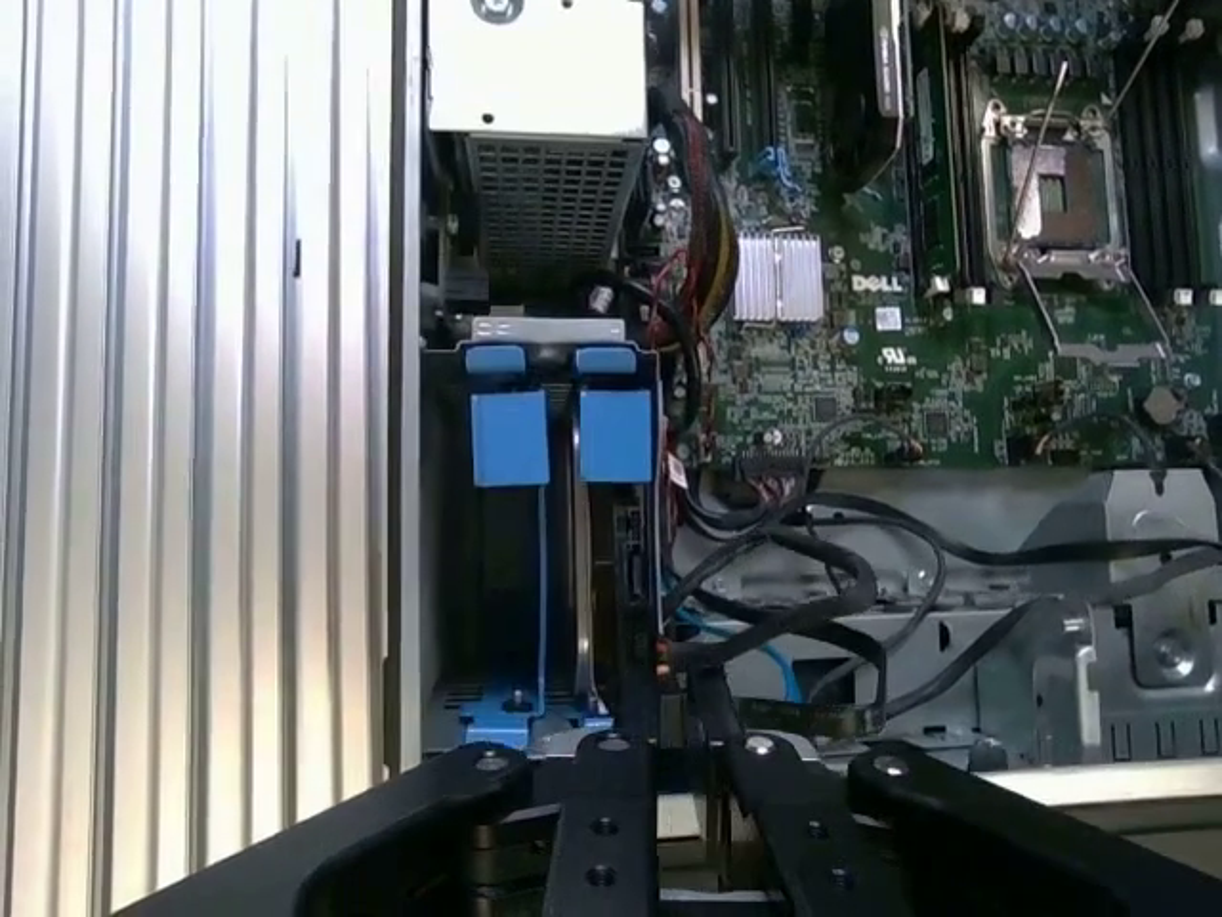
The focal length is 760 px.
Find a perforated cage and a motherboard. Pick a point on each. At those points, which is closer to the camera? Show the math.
Perforated cage: at (554, 195), depth ≈ 25.0 cm
Motherboard: at (986, 182), depth ≈ 38.8 cm
Compare the depths: 25.0 < 38.8
Closer: perforated cage
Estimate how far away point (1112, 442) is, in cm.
38.7
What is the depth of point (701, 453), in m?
0.355
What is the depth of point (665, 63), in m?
0.368
